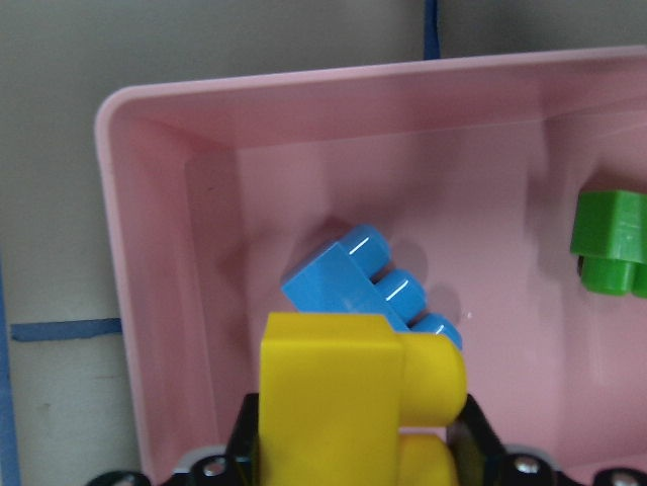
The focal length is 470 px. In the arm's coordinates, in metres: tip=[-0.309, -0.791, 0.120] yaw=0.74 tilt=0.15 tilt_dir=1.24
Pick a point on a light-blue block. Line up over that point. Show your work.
Light-blue block: at (334, 282)
Going straight down, the gripper lands at: (362, 413)
Error right in the image ≈ 0.003 m
Error up in the image ≈ 0.035 m
Image right, in the arm's axes = (cos(yaw), sin(yaw)) = (cos(0.74), sin(0.74)) = (0.738, 0.674)
Image up, in the arm's axes = (-sin(yaw), cos(yaw)) = (-0.674, 0.738)
Move = error right × image right + error up × image up = 0.003 × (0.738, 0.674) + 0.035 × (-0.674, 0.738) = (-0.021, 0.028) m
Goal = tip + move = (-0.309, -0.791) + (-0.021, 0.028) = (-0.330, -0.763) m
Length of the move = √((-0.021)² + 0.028²) = 0.035 m
Lined up before moving (within 0.02 m)? 0.035 ≥ 0.02, so no
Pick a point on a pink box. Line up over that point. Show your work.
Pink box: at (466, 157)
Going straight down, the gripper lands at: (362, 413)
Error right in the image ≈ 0.089 m
Error up in the image ≈ 0.103 m
Image right, in the arm's axes = (cos(yaw), sin(yaw)) = (cos(0.74), sin(0.74)) = (0.738, 0.674)
Image up, in the arm's axes = (-sin(yaw), cos(yaw)) = (-0.674, 0.738)
Move = error right × image right + error up × image up = 0.089 × (0.738, 0.674) + 0.103 × (-0.674, 0.738) = (-0.004, 0.136) m
Goal = tip + move = (-0.309, -0.791) + (-0.004, 0.136) = (-0.313, -0.655) m
Length of the move = √((-0.004)² + 0.136²) = 0.136 m
Lined up before moving (within 0.02 m)? 0.136 ≥ 0.02, so no
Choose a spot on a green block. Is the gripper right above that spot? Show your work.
Green block: at (610, 232)
Going straight down, the gripper lands at: (362, 413)
Error right in the image ≈ 0.159 m
Error up in the image ≈ 0.058 m
Image right, in the arm's axes = (cos(yaw), sin(yaw)) = (cos(0.74), sin(0.74)) = (0.738, 0.674)
Image up, in the arm's axes = (-sin(yaw), cos(yaw)) = (-0.674, 0.738)
Move = error right × image right + error up × image up = 0.159 × (0.738, 0.674) + 0.058 × (-0.674, 0.738) = (0.078, 0.150) m
Goal = tip + move = (-0.309, -0.791) + (0.078, 0.150) = (-0.231, -0.641) m
Length of the move = √(0.078² + 0.150²) = 0.169 m
Lined up (within 0.02 m)? 0.169 ≥ 0.02, so no
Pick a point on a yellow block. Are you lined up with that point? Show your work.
Yellow block: at (342, 377)
Going straight down, the gripper lands at: (362, 413)
Error right in the image ≈ -0.012 m
Error up in the image ≈ 0.026 m
Image right, in the arm's axes = (cos(yaw), sin(yaw)) = (cos(0.74), sin(0.74)) = (0.738, 0.674)
Image up, in the arm's axes = (-sin(yaw), cos(yaw)) = (-0.674, 0.738)
Move = error right × image right + error up × image up = -0.012 × (0.738, 0.674) + 0.026 × (-0.674, 0.738) = (-0.026, 0.011) m
Goal = tip + move = (-0.309, -0.791) + (-0.026, 0.011) = (-0.335, -0.780) m
Length of the move = √((-0.026)² + 0.011²) = 0.028 m
Lined up (within 0.02 m)? 0.028 ≥ 0.02, so no
